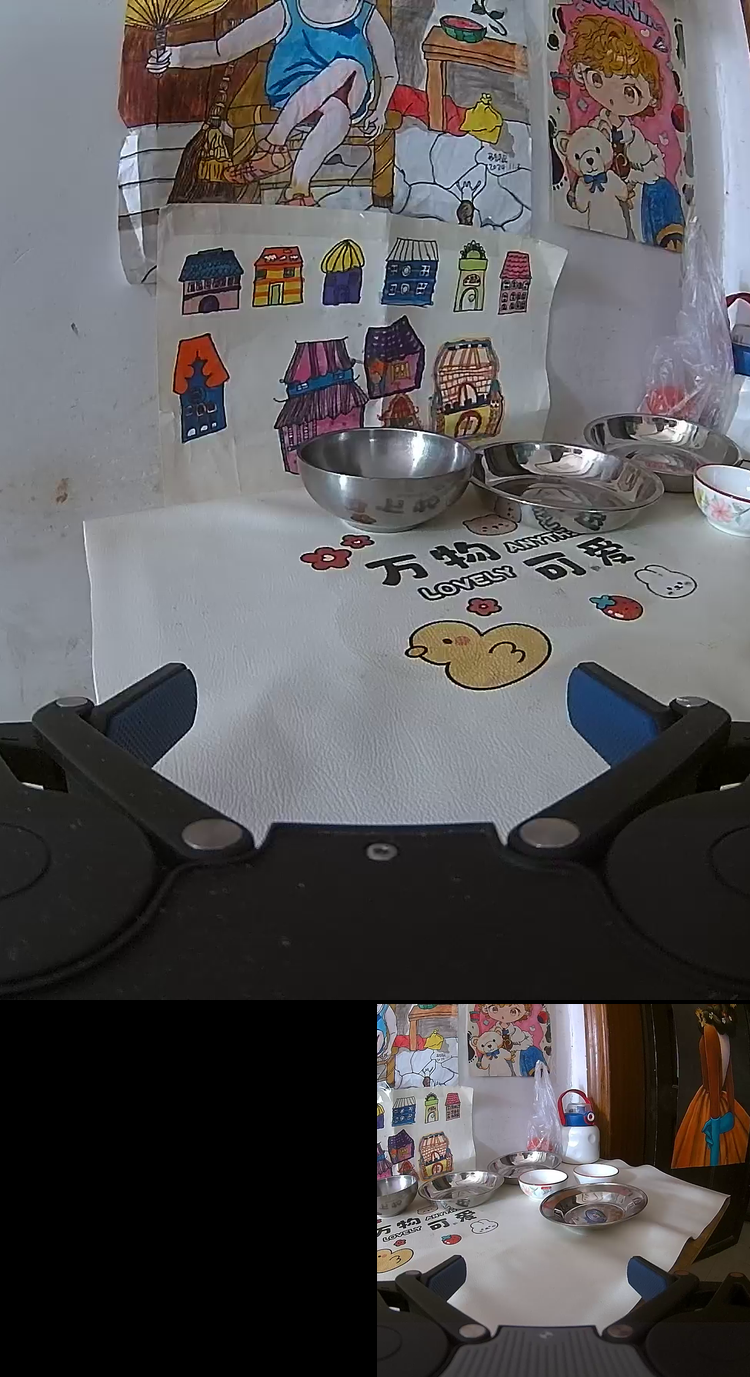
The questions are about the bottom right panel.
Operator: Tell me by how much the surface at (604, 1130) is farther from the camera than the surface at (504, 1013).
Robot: 0.186 m.
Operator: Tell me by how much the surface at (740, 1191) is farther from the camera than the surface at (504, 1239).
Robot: 0.847 m.
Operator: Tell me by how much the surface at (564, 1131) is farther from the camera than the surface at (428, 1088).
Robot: 0.169 m.
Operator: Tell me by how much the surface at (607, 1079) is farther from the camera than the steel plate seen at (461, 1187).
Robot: 0.186 m.
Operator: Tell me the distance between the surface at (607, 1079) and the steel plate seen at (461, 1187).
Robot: About 0.487 m.
